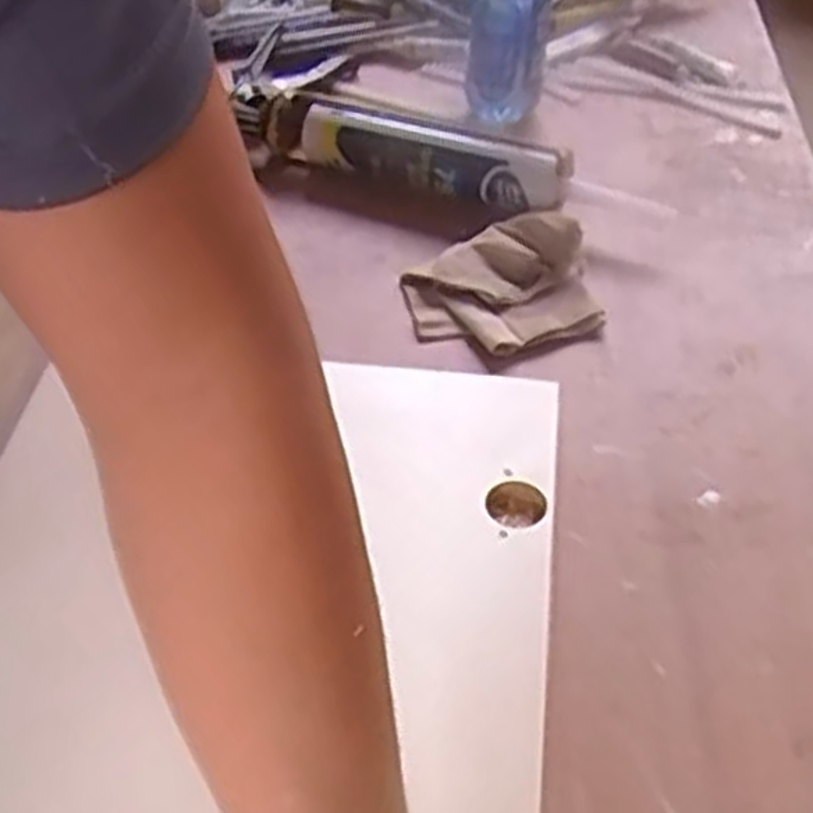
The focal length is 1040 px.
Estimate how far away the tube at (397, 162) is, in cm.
83.7
